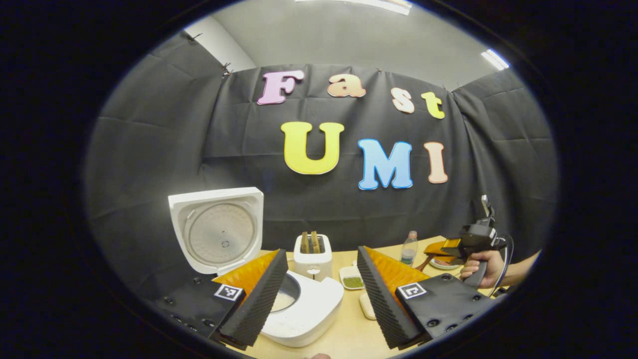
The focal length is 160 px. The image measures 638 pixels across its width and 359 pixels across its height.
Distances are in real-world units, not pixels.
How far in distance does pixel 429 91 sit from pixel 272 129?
1294 millimetres

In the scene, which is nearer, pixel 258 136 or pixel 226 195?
pixel 226 195

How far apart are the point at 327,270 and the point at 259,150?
0.745m

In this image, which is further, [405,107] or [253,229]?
[405,107]

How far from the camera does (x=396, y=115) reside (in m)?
0.877

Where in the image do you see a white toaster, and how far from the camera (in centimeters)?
(313, 255), 49.3 centimeters

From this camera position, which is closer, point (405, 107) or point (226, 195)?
point (226, 195)

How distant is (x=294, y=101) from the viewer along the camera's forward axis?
33.41 inches

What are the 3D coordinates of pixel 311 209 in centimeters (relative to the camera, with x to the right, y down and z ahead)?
(-4.7, 17.3, 84.8)

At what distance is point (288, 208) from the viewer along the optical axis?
33.07 inches

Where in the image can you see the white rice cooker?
[309, 311]

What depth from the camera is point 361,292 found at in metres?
0.435

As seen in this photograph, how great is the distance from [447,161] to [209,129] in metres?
1.659

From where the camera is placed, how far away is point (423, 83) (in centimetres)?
87.9

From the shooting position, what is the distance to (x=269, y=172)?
2.729 feet

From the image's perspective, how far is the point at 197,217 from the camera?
0.833ft

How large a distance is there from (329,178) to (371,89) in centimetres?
74.4

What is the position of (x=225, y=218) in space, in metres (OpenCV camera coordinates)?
(-0.229, 0.102, 0.327)

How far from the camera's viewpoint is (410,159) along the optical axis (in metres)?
0.874
